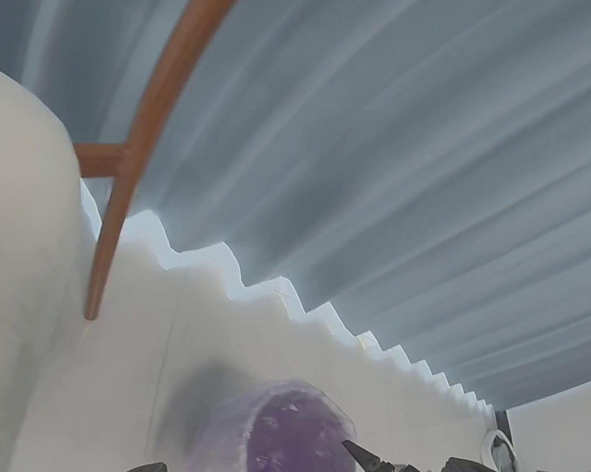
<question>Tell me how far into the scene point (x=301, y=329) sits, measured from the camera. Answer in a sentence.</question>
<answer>Point (x=301, y=329) is at a depth of 0.843m.</answer>
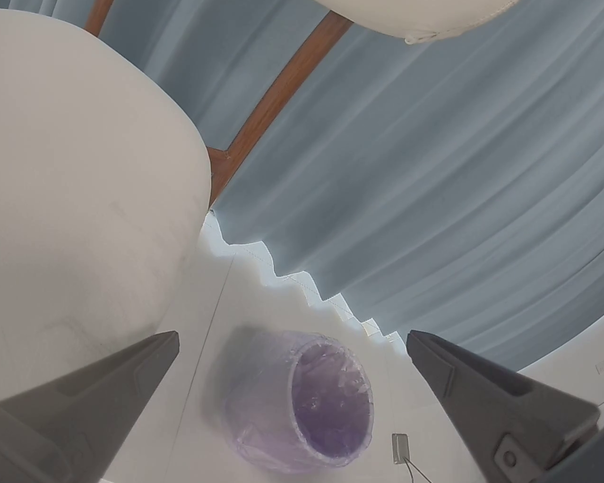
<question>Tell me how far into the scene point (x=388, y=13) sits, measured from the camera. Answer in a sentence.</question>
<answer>Point (x=388, y=13) is at a depth of 0.132m.</answer>
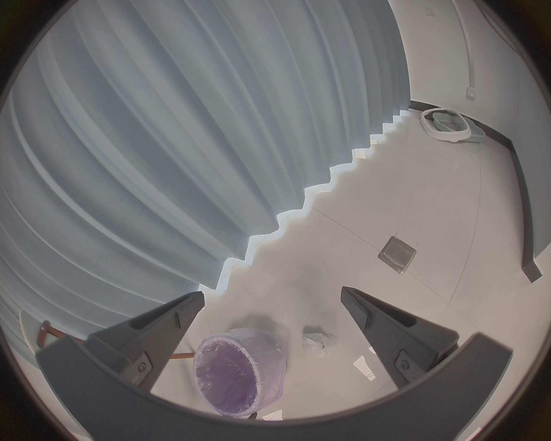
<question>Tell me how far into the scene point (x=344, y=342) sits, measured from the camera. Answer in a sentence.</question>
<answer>Point (x=344, y=342) is at a depth of 0.369m.</answer>
